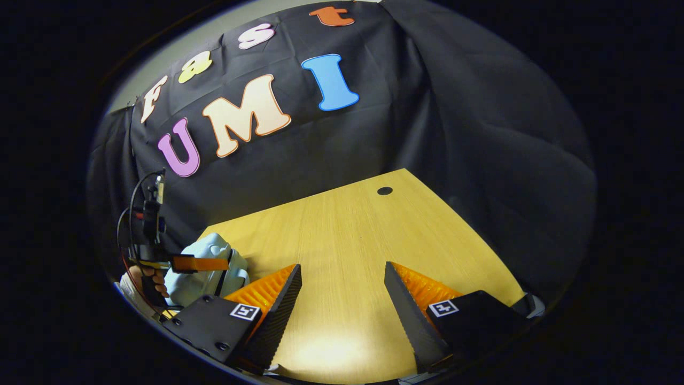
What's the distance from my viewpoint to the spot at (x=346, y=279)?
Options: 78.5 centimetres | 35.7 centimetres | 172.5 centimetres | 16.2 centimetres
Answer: 35.7 centimetres
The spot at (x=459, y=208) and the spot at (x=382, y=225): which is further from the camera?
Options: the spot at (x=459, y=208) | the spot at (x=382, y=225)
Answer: the spot at (x=459, y=208)
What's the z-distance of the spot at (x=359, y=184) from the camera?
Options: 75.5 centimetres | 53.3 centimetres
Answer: 75.5 centimetres
